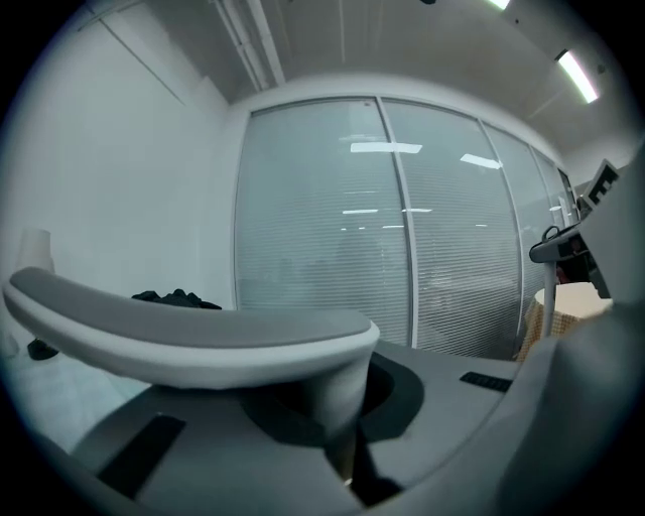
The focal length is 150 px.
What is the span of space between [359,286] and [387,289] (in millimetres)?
164

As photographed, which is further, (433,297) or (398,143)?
(398,143)

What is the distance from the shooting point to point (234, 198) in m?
0.913

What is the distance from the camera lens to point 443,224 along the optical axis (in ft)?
2.631

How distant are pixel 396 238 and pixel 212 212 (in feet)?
4.028

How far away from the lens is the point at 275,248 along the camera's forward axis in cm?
88.3

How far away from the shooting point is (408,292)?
80.6 centimetres

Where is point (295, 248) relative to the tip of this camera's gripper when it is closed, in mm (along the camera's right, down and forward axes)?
(-173, -98, 763)

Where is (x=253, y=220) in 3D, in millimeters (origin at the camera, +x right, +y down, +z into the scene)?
(-451, -229, 905)

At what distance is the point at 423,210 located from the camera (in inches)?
32.22

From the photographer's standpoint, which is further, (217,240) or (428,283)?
(217,240)

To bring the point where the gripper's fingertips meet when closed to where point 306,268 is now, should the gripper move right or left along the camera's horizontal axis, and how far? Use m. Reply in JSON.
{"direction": "left", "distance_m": 0.107}

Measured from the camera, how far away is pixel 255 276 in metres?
0.882

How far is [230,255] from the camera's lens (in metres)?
0.882

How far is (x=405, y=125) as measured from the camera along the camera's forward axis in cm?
86.6

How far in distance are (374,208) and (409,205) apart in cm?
22.3

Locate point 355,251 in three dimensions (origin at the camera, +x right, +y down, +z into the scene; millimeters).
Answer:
(174, -26, 846)

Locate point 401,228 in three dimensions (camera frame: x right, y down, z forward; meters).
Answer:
(0.455, -0.164, 0.833)

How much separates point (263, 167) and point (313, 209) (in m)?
0.491

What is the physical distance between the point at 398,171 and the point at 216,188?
126.6cm

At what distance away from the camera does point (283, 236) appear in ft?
2.898

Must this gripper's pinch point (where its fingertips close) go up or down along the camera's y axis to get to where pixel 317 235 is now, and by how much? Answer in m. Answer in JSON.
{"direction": "up", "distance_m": 0.173}

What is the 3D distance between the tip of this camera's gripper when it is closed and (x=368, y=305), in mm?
785

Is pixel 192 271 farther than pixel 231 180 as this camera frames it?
No

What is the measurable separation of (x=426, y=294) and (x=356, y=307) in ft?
1.409
